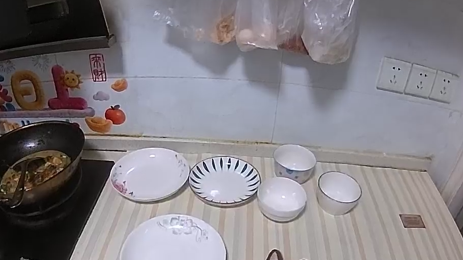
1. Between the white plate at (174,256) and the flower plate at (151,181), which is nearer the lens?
That's the white plate.
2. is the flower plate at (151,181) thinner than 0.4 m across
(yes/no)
yes
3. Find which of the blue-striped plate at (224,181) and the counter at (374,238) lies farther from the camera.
I'd go with the blue-striped plate.
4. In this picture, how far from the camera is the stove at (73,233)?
Maybe 0.710 m.
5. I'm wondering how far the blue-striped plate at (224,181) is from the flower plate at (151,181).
Just about 0.201 m.
